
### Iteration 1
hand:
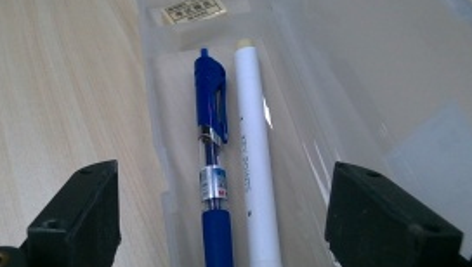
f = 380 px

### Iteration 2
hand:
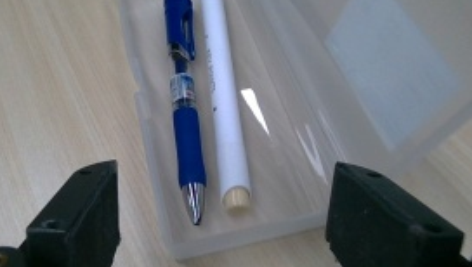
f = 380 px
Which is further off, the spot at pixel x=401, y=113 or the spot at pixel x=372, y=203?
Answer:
the spot at pixel x=401, y=113
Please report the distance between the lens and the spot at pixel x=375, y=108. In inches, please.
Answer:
around 5.5 inches
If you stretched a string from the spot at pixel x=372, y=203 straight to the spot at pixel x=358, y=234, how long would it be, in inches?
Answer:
around 0.3 inches
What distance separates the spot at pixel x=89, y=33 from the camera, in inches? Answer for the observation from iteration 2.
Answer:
around 8.4 inches
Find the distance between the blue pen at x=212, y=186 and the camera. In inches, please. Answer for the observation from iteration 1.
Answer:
around 6.3 inches
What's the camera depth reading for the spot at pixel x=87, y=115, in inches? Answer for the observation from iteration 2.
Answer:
around 7.2 inches
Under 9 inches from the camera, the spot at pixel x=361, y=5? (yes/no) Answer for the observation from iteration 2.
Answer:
yes
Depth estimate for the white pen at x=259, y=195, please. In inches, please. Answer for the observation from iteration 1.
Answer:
around 6.2 inches
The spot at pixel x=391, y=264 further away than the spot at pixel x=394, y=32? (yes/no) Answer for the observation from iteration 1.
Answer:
no
